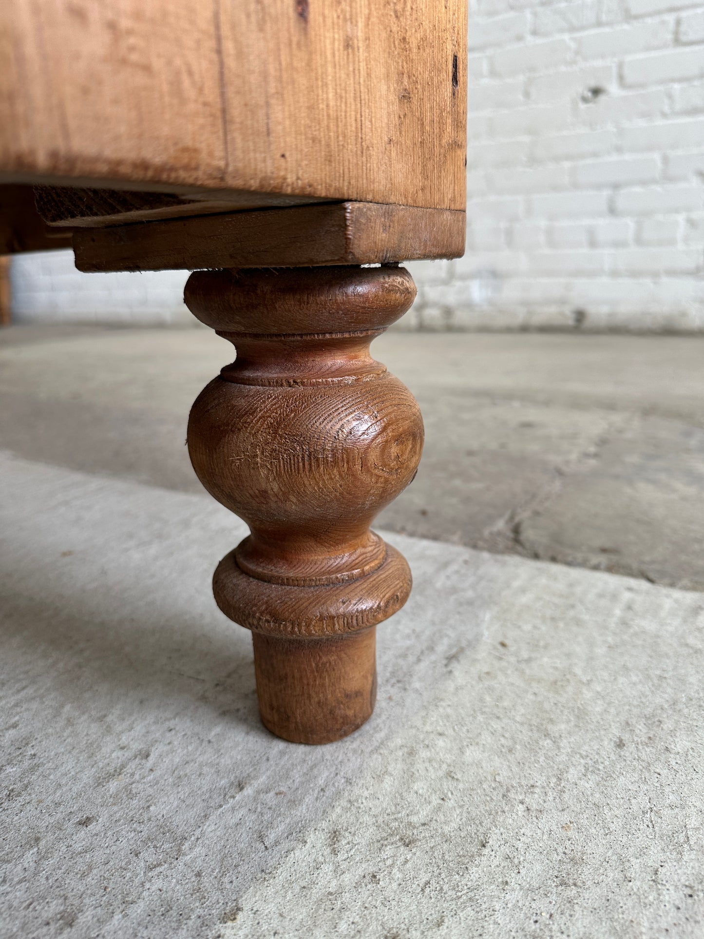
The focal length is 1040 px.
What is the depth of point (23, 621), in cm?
48.6
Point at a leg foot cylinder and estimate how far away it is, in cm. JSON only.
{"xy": [309, 481], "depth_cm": 33.2}
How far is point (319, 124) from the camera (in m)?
0.289
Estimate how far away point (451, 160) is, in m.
0.341
